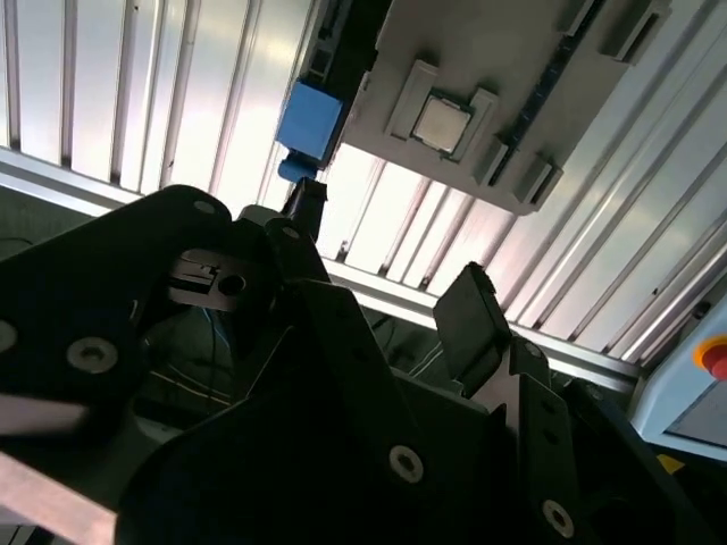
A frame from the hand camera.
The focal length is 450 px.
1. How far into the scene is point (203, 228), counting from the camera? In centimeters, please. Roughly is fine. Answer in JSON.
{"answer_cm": 10}
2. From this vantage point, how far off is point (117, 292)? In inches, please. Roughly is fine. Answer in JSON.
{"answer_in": 3}
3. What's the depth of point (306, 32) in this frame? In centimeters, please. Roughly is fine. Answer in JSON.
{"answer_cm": 31}
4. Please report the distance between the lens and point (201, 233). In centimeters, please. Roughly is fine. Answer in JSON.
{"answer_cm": 9}
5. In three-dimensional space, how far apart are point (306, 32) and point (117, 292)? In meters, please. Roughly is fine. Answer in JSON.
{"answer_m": 0.29}
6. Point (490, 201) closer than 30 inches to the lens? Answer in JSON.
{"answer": true}
